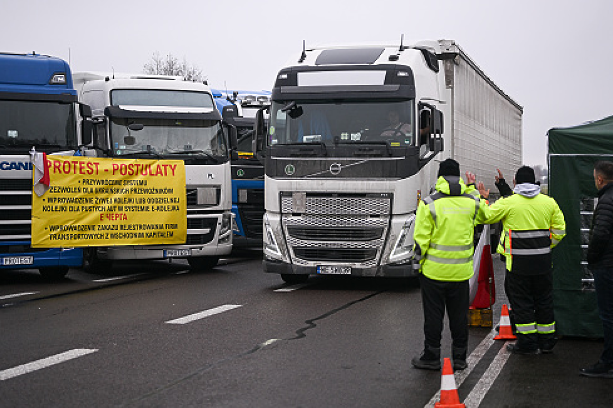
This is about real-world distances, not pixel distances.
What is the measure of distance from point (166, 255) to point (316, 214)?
146 inches

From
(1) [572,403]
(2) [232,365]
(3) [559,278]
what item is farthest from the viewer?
(3) [559,278]

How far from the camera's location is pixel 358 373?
7836mm

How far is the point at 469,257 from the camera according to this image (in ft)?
26.7

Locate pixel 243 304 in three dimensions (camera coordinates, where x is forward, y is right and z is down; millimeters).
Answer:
(12273, -873, 1387)

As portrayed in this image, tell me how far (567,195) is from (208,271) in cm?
900

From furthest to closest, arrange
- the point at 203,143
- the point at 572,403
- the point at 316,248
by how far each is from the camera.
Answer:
the point at 203,143
the point at 316,248
the point at 572,403

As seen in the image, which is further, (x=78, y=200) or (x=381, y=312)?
(x=78, y=200)

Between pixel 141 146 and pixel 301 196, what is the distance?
12.7ft

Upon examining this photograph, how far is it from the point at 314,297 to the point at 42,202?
4.93 meters

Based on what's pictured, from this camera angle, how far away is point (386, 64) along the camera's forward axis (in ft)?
45.4

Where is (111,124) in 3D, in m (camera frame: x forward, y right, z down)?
(15.82, -3.49, -1.42)

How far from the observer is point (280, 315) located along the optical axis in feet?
36.9

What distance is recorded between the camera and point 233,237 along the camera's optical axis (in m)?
17.7

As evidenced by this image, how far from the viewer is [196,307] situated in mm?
11971

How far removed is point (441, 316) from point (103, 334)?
3.87 metres

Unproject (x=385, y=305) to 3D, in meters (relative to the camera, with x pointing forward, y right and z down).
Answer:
(12.13, 1.09, 1.39)

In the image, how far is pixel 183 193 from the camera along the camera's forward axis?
52.4 ft

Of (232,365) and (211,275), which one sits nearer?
(232,365)

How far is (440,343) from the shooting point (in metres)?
8.51

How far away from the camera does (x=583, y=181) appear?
31.3 feet

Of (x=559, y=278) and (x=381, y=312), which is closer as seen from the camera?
(x=559, y=278)

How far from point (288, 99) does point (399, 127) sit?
6.03 feet
